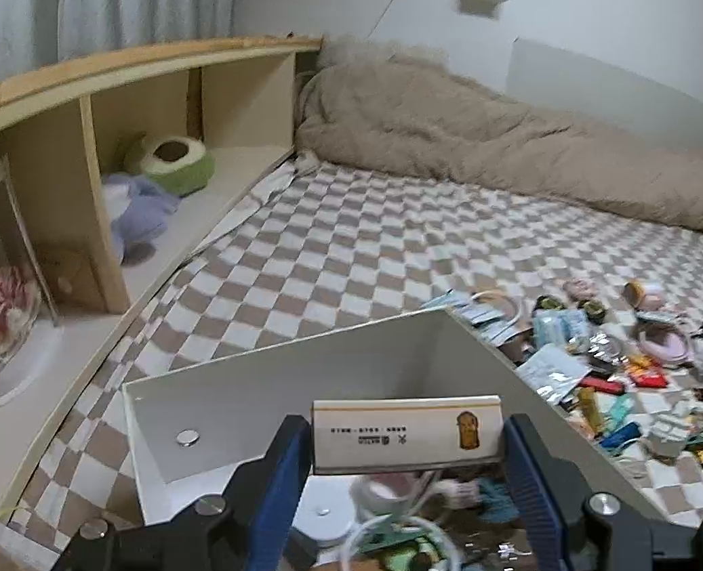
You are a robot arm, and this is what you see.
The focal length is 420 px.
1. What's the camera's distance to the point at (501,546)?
0.233 m
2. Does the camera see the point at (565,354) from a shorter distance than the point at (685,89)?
yes
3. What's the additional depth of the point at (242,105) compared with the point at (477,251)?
0.256 m
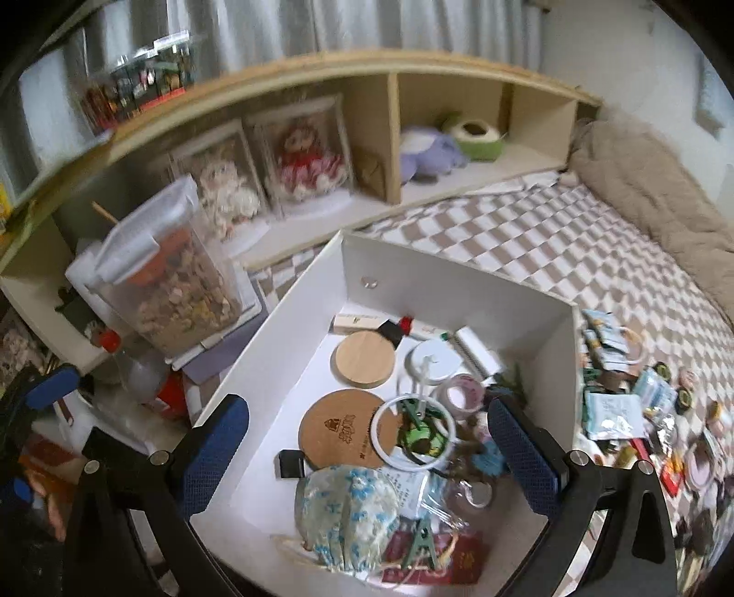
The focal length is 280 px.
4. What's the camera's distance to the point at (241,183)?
0.410 m
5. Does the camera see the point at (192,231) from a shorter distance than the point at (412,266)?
yes
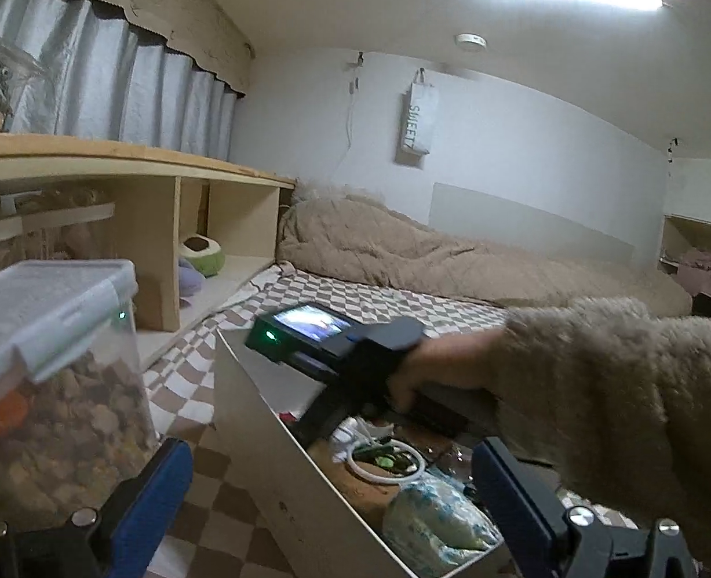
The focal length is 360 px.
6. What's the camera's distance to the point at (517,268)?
1.269 m
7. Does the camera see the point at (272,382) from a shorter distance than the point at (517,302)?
yes
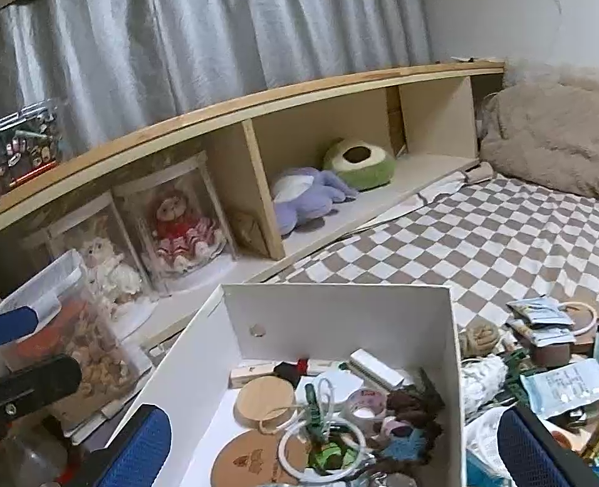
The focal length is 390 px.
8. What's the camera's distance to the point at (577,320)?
0.418 m
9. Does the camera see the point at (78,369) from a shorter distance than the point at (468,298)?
yes
